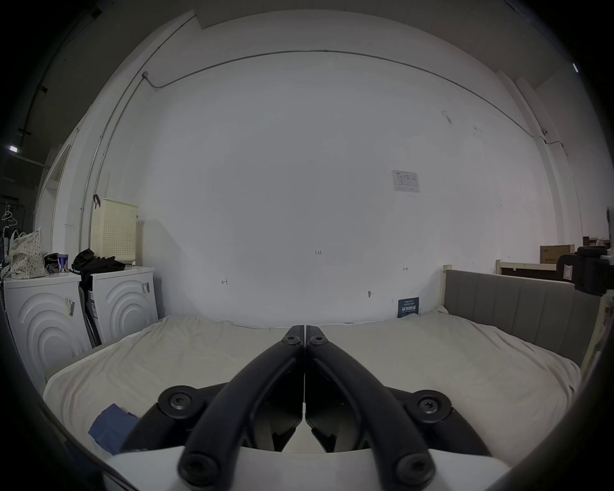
Q1. What's the camera's distance to the point at x=251, y=141, in centimetres?
A1. The point at x=251, y=141 sits about 119.0 centimeters away.

Q2. What's the camera's distance to the point at x=164, y=192, in centimetres?
A2. The point at x=164, y=192 sits about 119.3 centimeters away.

Q3. What's the camera's distance to the point at x=394, y=136, in centimetres?
A3. The point at x=394, y=136 sits about 118.3 centimeters away.

